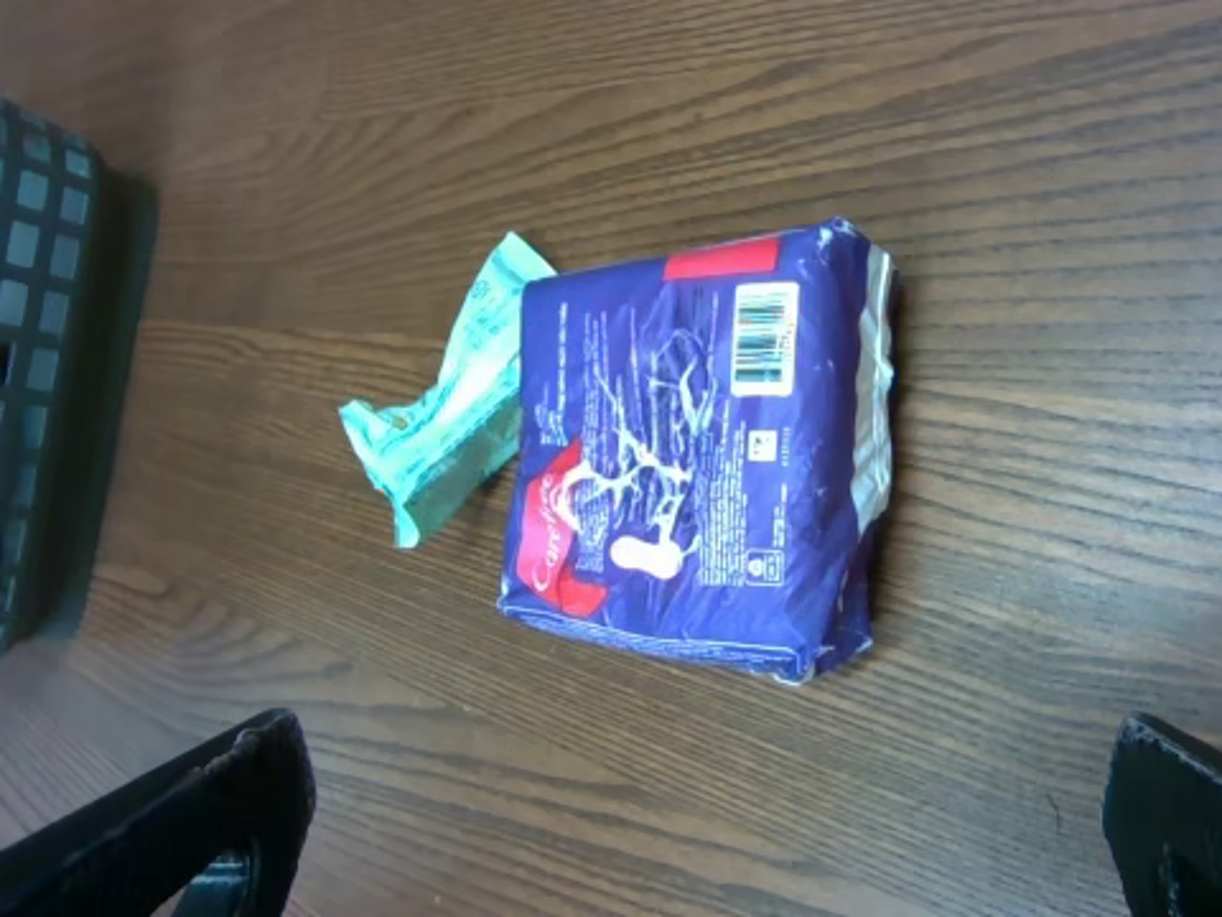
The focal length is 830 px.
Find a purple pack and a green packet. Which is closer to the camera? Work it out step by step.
Purple pack: at (701, 487), depth ≈ 24.3 cm
Green packet: at (436, 444), depth ≈ 34.1 cm
Depths: 24.3 < 34.1
Answer: purple pack
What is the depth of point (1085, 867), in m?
0.232
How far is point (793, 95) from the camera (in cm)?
31.6
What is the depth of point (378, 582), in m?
0.406
